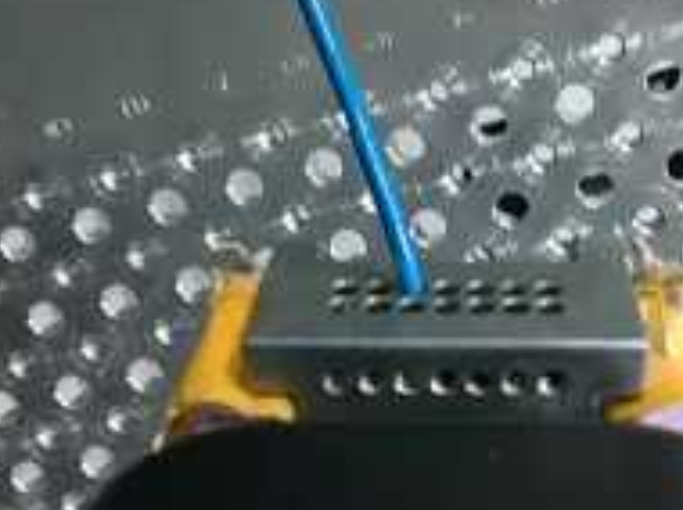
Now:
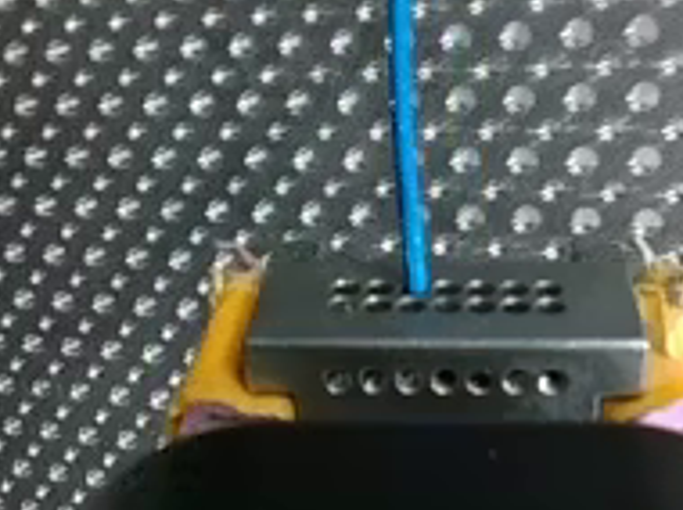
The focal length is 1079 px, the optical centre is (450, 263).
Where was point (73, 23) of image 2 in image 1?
out of view
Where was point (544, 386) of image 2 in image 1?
moved
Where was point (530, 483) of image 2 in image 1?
on the gripper
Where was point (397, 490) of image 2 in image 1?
on the gripper
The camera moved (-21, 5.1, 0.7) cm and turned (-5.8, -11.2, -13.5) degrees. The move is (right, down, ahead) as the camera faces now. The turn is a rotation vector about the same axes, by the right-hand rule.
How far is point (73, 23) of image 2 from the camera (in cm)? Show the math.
In image 1: out of view, so can't triangulate
Estimated depth ≈ 42.6 cm
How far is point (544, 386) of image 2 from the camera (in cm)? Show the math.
In image 1: it moved, so can't triangulate
Estimated depth ≈ 11.3 cm
